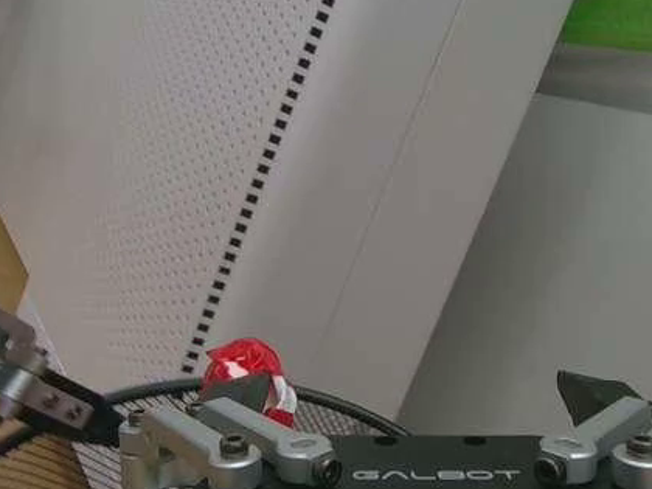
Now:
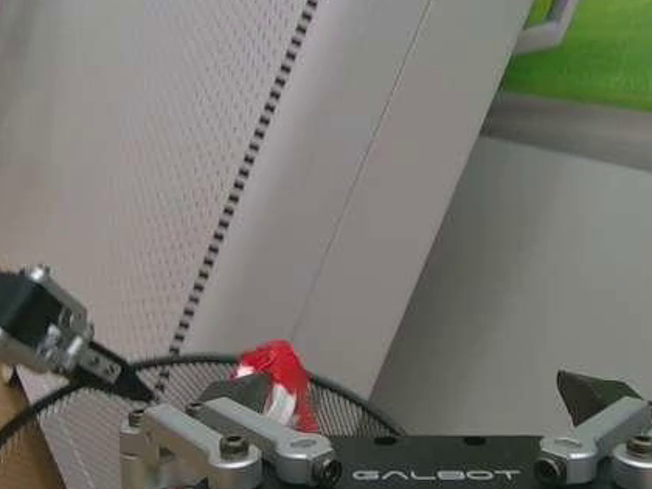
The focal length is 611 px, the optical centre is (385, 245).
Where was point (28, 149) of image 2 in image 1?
[37, 112]
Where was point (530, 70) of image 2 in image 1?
[586, 17]
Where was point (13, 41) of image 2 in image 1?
out of view
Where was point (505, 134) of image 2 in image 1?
[560, 90]
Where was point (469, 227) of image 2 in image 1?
[514, 191]
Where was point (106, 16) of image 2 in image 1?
out of view
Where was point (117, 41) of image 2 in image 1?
out of view
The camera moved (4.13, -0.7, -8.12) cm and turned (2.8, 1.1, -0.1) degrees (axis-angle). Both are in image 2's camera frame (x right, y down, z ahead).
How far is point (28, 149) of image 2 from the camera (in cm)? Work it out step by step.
In image 1: (37, 112)
Lens distortion: small
Corrected for the turn = (37, 112) rotated by (-2.8, -1.1, 0.1) degrees = (25, 141)
Parallax in y = 141 - 149 = -8 px, too small to triangulate
Estimated depth: about 133.7 cm
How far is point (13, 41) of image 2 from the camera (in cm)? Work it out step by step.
In image 1: out of view, so can't triangulate
Estimated depth: about 178.2 cm
